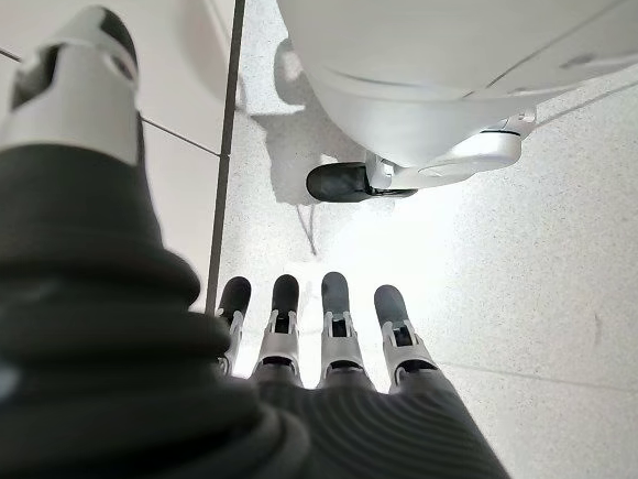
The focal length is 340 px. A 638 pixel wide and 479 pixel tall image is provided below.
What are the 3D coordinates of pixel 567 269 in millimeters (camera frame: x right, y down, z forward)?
(390, 45, 587)

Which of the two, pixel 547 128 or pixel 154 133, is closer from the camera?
pixel 154 133

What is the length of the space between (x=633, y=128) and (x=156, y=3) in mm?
699

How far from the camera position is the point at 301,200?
0.58 metres

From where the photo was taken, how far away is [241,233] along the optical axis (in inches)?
22.86

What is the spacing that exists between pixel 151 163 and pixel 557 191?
1.979ft

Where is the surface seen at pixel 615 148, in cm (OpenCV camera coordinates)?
(46.4, -14.6, 57.8)

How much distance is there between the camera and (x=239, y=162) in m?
0.58

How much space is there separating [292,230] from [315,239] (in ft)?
0.14

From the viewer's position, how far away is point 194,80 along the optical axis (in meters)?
0.41

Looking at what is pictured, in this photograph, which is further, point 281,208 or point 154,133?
point 281,208

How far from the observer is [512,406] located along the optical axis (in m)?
0.59

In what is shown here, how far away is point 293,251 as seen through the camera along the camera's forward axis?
0.58 metres

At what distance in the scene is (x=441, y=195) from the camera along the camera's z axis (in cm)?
59.2

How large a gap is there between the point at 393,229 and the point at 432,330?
0.18 metres

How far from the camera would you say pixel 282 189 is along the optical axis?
57.7 cm

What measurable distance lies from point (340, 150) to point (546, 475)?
602 mm

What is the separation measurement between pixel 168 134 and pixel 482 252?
505 millimetres

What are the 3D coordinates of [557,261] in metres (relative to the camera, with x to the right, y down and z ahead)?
(0.377, 0.033, 0.588)

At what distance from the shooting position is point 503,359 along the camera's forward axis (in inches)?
23.35
